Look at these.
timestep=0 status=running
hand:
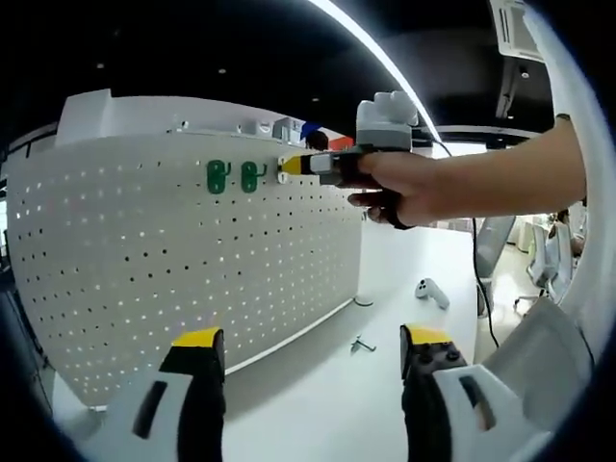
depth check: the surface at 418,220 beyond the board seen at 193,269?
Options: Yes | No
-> No
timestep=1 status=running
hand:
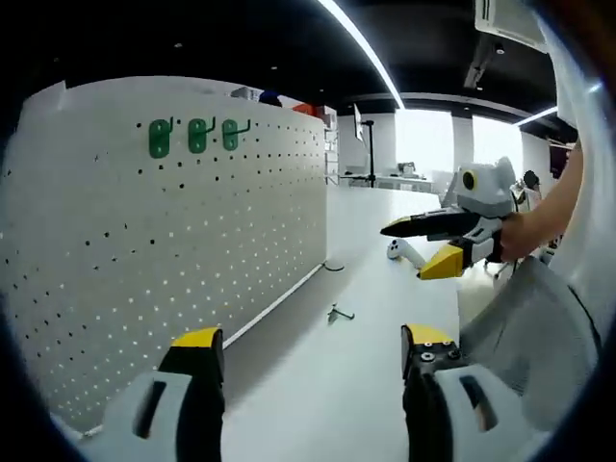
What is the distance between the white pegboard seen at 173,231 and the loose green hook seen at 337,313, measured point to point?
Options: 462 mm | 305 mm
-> 305 mm
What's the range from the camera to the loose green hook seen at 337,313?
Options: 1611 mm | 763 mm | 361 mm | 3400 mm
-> 361 mm
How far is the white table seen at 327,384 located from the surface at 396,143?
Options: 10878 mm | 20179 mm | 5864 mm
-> 5864 mm
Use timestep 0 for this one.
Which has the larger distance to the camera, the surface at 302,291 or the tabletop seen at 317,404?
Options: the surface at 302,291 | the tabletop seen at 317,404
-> the surface at 302,291
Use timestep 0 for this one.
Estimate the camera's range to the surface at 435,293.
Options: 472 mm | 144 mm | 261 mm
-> 472 mm
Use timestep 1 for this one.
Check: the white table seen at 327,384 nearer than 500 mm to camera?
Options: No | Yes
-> Yes
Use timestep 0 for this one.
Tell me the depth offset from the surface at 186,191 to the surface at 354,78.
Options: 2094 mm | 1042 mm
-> 2094 mm
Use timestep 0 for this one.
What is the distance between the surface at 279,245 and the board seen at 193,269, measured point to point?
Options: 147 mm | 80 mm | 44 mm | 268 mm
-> 147 mm
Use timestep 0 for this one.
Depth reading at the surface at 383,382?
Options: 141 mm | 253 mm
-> 253 mm
